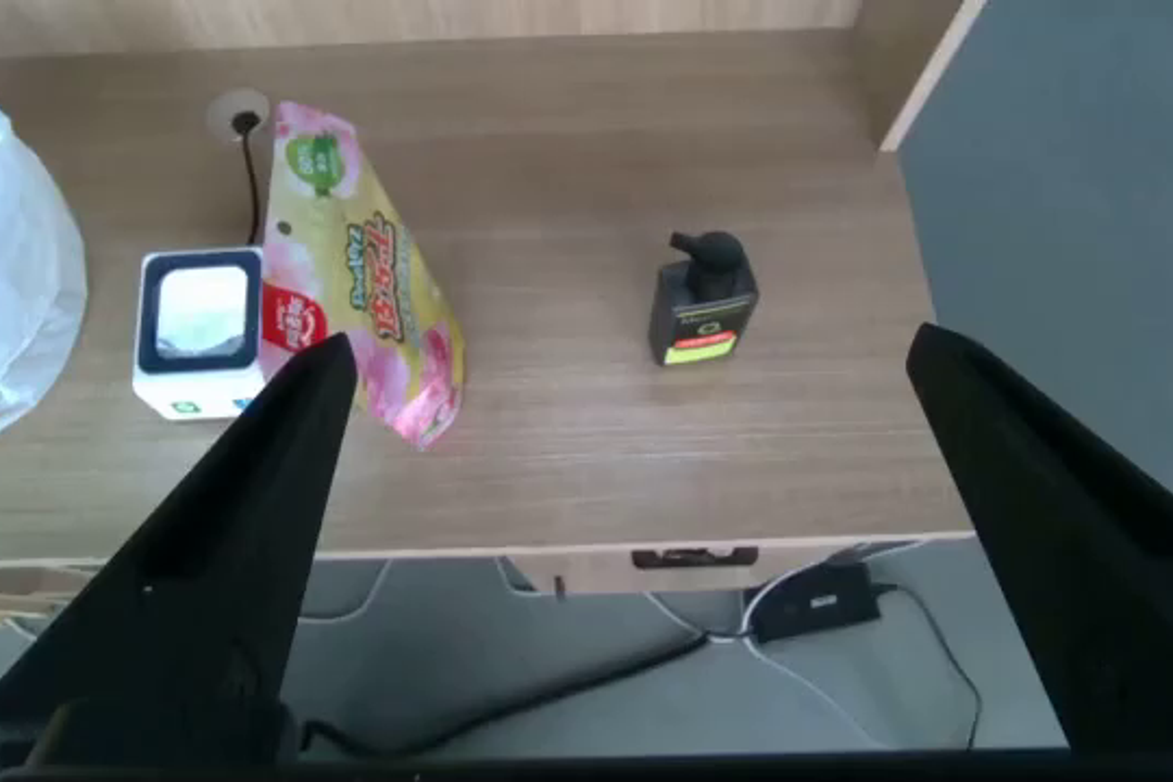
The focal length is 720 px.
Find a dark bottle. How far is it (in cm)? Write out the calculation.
Position in the image: (709, 292)
Opposite edges: (657, 297), (757, 297)
Span in the image = 757 - 657 = 100 px
Physical span ~ 6.5 cm
Distance from the camera = focal length * physical span / span in the image = 720 * 6.5 / 100 = 46.8 cm
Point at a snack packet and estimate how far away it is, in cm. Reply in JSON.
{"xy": [346, 279], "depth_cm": 39.3}
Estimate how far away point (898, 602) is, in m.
1.183
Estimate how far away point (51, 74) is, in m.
0.619
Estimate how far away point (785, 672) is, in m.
1.145
